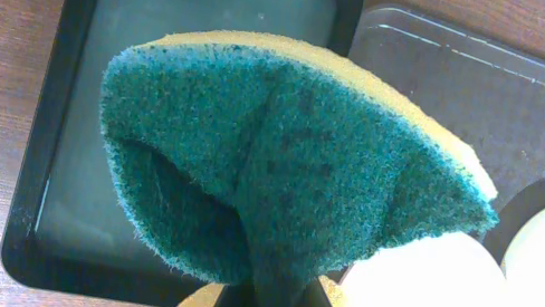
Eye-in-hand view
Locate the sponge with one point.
<287, 149>

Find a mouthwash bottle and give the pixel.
I can't tell, because I don't see any mouthwash bottle.

